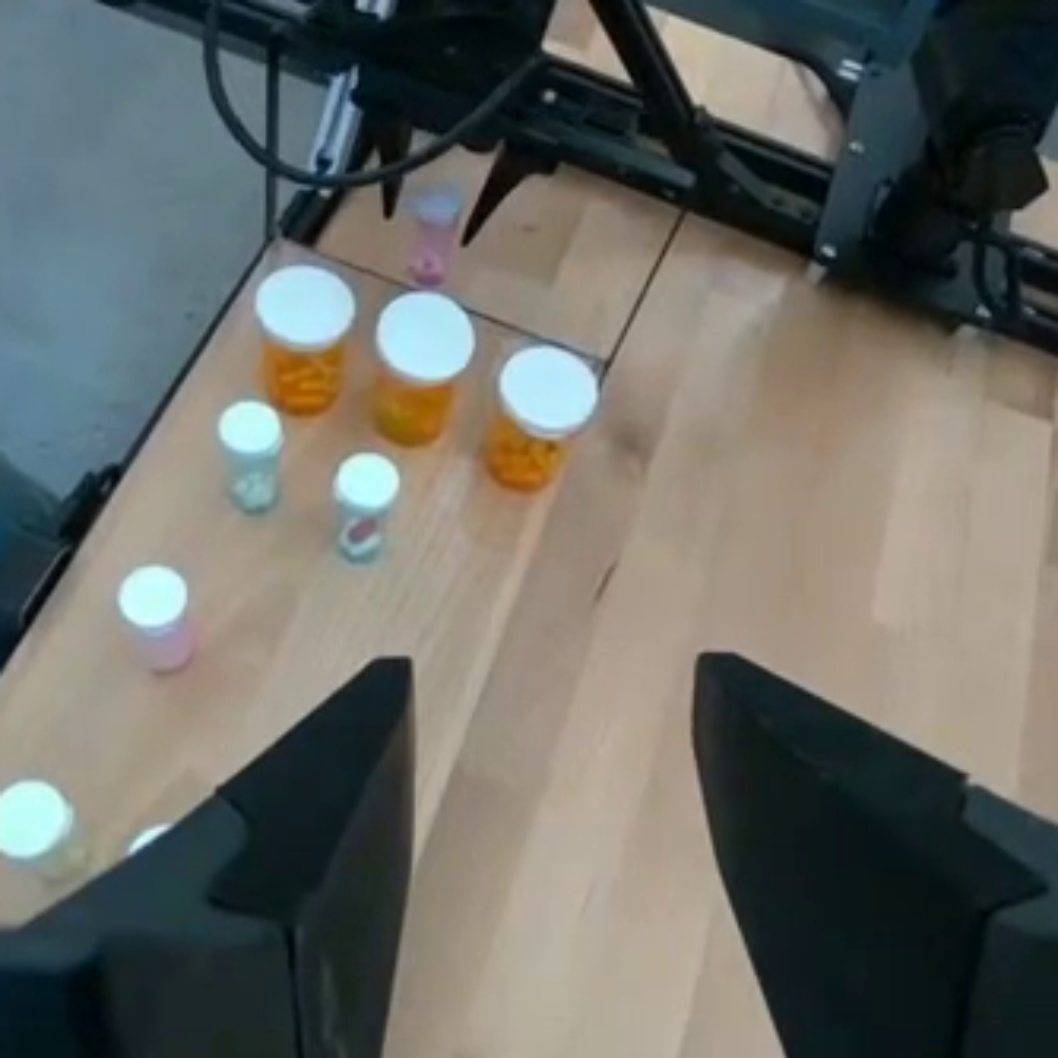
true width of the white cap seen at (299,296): 4.4cm
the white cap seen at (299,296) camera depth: 47.7cm
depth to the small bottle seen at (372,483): 44.3cm
